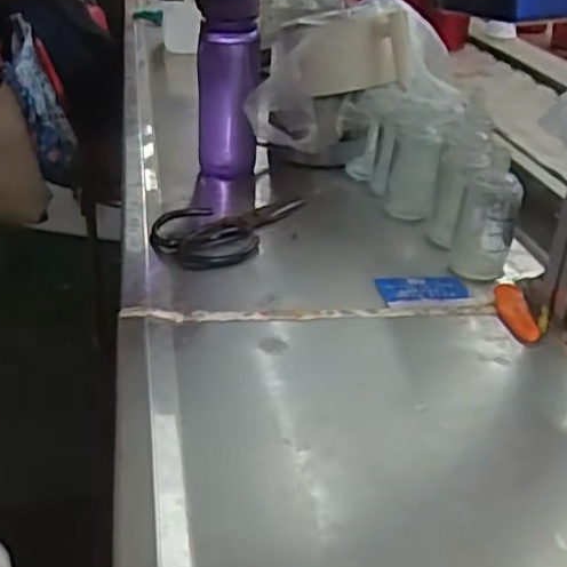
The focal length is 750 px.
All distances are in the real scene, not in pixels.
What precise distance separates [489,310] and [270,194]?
38.3cm

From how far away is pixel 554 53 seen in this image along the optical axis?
159.7cm

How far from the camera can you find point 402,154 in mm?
860

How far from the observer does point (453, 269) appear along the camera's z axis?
745mm

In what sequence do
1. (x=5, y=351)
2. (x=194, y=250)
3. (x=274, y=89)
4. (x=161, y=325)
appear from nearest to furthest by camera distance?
1. (x=161, y=325)
2. (x=194, y=250)
3. (x=274, y=89)
4. (x=5, y=351)

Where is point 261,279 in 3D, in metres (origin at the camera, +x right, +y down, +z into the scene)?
(-0.022, -0.004, 0.694)

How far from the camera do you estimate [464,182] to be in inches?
29.25

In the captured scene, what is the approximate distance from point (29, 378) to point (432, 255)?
1.266 meters

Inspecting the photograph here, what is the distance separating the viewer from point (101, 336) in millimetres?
1836

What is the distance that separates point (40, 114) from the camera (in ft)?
4.669

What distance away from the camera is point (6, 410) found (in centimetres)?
174.6

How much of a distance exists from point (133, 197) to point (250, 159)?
0.562 ft

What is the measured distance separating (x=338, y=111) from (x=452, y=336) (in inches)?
12.98

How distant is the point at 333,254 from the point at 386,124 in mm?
197

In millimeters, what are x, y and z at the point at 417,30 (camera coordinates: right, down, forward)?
(155, -294, 879)

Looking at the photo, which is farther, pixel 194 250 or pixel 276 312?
pixel 194 250

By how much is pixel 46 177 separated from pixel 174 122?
1.227 ft

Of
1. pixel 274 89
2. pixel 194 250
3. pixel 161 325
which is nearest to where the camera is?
pixel 161 325

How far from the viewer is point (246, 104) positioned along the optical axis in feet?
2.849

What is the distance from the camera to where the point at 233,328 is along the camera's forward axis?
0.631m

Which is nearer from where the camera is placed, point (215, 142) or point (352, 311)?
point (352, 311)

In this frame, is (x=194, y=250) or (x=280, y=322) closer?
(x=280, y=322)

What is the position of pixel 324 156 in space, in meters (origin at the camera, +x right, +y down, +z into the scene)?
(0.050, -0.162, 0.954)
